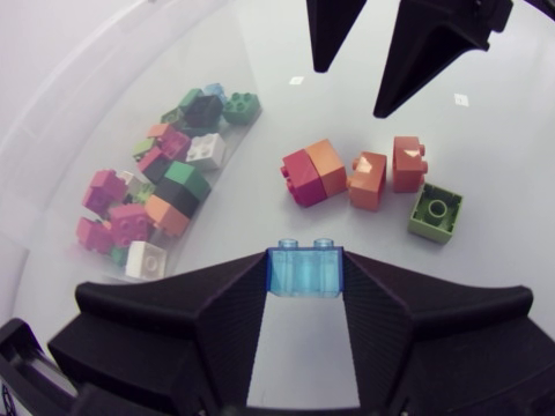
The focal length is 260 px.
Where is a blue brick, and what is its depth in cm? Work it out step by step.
Pixel: (306, 264)
Endpoints: (304, 247), (304, 296)
Apparent size = 296 − 247 = 49 px
Real size ≈ 2.0 cm
Distance = focal length × real size / apparent size = 260 × 2.0 / 49 = 10.6 cm
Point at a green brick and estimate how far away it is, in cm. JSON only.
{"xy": [436, 213], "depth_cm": 16.8}
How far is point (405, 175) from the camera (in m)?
0.175
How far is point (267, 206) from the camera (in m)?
0.219
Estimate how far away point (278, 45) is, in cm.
37.4
